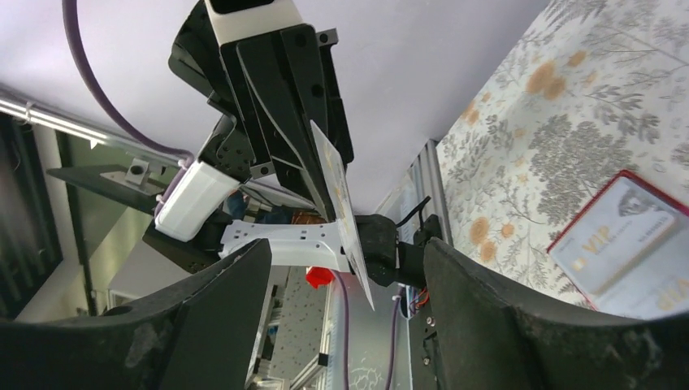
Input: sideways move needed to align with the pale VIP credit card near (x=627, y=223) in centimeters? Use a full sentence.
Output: To line the gripper up with the pale VIP credit card near (x=627, y=223), it needs to move 23.7 cm right.
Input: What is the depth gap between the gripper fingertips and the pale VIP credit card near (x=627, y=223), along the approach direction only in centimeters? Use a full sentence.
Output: Along the gripper's pointing direction, the pale VIP credit card near (x=627, y=223) lies ahead of the fingertips by 9.1 cm.
